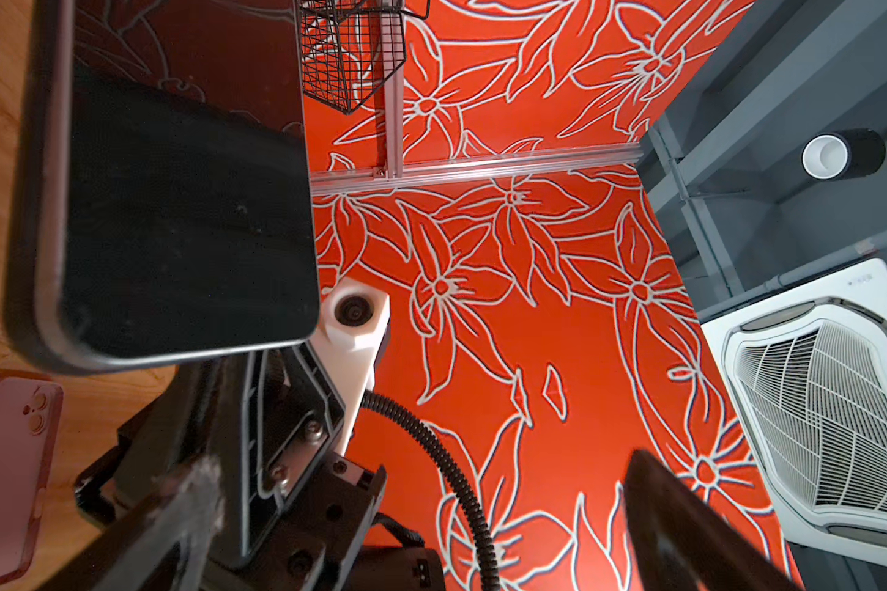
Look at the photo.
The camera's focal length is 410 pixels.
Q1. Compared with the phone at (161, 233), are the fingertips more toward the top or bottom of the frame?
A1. Bottom.

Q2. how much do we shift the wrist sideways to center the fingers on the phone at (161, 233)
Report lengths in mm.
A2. Left by 54 mm.

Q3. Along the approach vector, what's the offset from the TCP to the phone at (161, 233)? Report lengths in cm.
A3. 1.9 cm.

